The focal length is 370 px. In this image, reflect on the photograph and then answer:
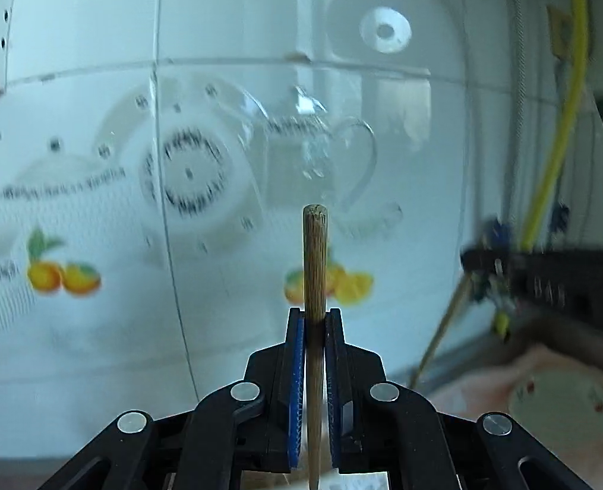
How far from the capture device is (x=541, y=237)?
0.478 meters

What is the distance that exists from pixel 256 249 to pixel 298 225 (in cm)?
4.3

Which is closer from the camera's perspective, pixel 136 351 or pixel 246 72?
pixel 246 72

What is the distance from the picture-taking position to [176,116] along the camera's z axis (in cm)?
25.3

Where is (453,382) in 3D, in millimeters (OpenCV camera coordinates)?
(216, 200, 468)

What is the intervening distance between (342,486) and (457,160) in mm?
367

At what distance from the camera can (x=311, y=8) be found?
267 millimetres

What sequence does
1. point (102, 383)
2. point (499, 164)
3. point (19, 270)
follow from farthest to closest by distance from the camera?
point (499, 164) → point (102, 383) → point (19, 270)

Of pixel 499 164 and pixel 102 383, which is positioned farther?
pixel 499 164

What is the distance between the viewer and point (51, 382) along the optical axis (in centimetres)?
26.4

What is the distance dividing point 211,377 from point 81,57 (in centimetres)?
30.2

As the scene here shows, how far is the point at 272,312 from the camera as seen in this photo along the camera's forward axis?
13.42 inches

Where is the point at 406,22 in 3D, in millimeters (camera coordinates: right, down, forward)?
(104, -222, 307)

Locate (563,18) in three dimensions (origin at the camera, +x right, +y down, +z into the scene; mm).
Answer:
(435, -373, 403)

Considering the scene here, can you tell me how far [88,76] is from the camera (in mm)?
215

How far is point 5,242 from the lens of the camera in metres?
0.219

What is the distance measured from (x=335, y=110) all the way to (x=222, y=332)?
224mm

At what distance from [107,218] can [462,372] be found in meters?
0.487

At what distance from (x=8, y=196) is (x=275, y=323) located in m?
0.264

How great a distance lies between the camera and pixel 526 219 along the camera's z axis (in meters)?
0.476

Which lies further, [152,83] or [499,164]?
[499,164]

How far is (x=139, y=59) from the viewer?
227 millimetres

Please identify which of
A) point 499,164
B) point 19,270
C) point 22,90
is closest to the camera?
point 22,90
